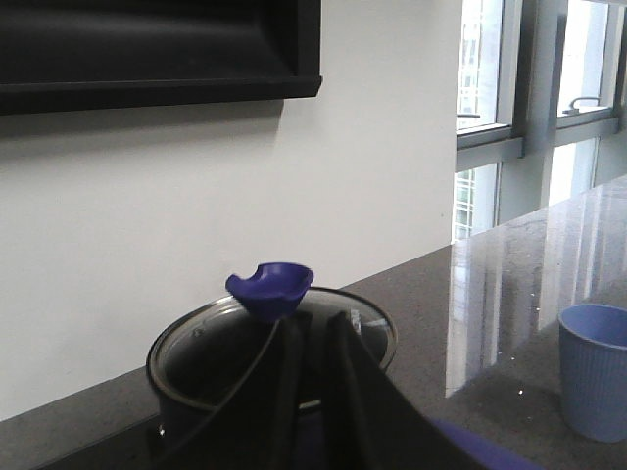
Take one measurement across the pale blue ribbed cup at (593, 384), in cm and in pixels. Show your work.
True size ≈ 12.1 cm
Endpoints: (593, 305), (593, 439)
Size in the image = 439 − 305 = 134 px
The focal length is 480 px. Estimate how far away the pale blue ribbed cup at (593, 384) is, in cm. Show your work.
Depth = focal length × true size / size in the image = 480 × 12.1 / 134 = 43.3 cm
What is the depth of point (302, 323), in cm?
36.3
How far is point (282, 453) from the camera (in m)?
0.063
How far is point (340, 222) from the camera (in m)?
0.703
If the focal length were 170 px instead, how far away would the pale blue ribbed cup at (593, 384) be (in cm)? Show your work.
Depth = focal length × true size / size in the image = 170 × 12.1 / 134 = 15.4 cm
